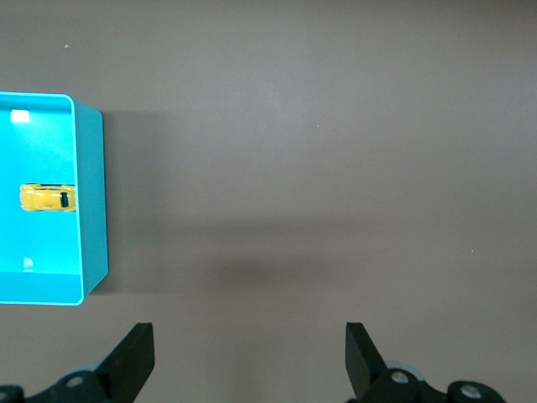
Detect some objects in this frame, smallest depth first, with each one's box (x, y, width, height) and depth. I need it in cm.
- yellow toy car: [20, 183, 56, 29]; 55.7 cm
- blue plastic bin: [0, 92, 108, 214]; 60.1 cm

